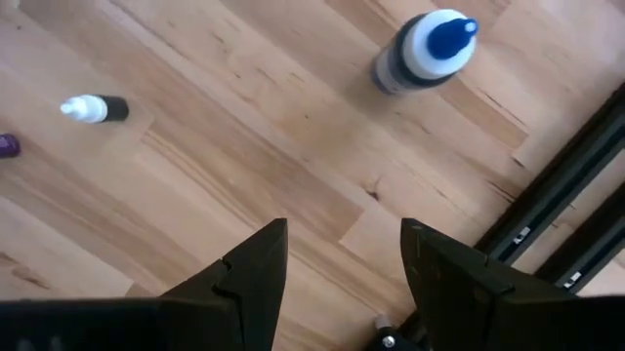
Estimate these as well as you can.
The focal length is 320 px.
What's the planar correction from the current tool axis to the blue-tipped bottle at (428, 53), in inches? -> 1.5 in right, then 2.3 in up
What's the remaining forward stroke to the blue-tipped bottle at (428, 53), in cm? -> 4.8 cm
